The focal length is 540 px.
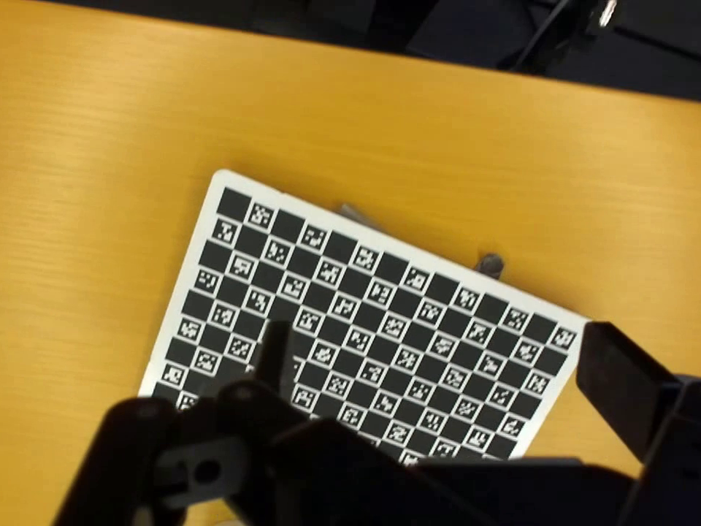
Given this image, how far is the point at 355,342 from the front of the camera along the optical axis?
15.78 inches

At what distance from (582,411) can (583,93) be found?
0.246 metres

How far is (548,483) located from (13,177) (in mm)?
414

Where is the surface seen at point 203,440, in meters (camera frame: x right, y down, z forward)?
(-0.030, 0.036, 0.109)

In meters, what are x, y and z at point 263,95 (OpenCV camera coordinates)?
(-0.061, -0.118, 0.377)

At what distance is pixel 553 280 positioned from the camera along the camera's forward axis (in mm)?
412

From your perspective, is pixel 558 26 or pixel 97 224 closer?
pixel 97 224

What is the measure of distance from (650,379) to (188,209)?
13.08 inches

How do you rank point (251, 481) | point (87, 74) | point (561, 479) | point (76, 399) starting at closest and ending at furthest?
1. point (561, 479)
2. point (251, 481)
3. point (87, 74)
4. point (76, 399)

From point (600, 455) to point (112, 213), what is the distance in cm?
43.0

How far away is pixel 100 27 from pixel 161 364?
0.799 feet

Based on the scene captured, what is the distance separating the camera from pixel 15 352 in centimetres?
41.0

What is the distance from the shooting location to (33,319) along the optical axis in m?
0.405

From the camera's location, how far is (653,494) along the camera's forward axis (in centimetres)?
7.9

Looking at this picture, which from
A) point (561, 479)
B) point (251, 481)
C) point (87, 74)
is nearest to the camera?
point (561, 479)

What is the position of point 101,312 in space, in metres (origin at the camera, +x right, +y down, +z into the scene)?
(-0.191, 0.038, 0.405)

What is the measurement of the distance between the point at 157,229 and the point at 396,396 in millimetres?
221

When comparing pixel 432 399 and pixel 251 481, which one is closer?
pixel 251 481

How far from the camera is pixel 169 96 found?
0.375m

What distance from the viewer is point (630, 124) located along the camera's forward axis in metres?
0.390

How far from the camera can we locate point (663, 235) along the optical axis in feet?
1.337

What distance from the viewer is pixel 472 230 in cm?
40.1
